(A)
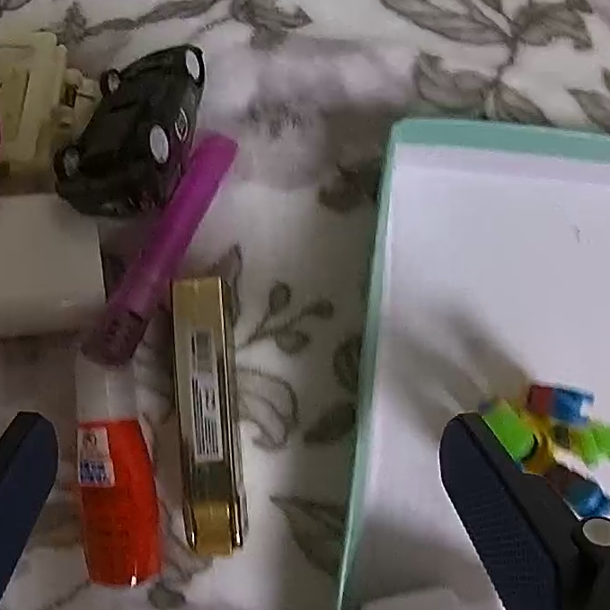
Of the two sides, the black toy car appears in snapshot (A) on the left.
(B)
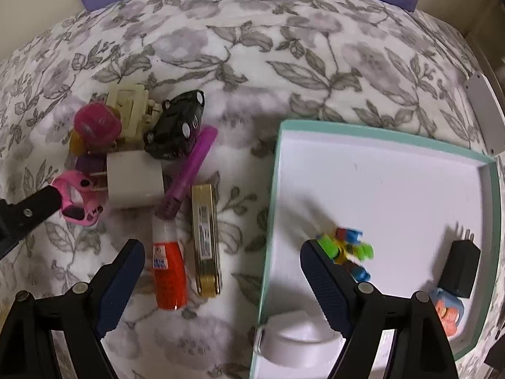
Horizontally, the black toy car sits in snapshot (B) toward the left.
